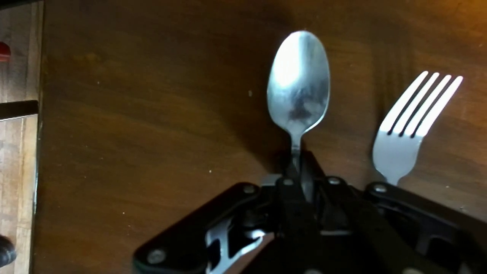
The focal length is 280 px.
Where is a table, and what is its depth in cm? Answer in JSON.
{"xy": [152, 160], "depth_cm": 17.3}
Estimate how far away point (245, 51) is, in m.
0.155
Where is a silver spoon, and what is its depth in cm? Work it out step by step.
Location: (298, 80)
Endpoints: (266, 92), (327, 105)
Span in the image = √((327 − 266)² + (105 − 92)²) = 62 px
Physical span ≈ 3.5 cm
Distance = focal length × physical span ÷ span in the image = 280 × 3.5 ÷ 62 = 15.8 cm
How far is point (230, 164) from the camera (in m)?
0.174
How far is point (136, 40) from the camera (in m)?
0.154
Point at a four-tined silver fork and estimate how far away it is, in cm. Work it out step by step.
Location: (401, 141)
Endpoints: (381, 174), (438, 73)
Span in the image = √((438 − 381)² + (174 − 73)²) = 116 px
Physical span ≈ 6.6 cm
Distance = focal length × physical span ÷ span in the image = 280 × 6.6 ÷ 116 = 15.9 cm
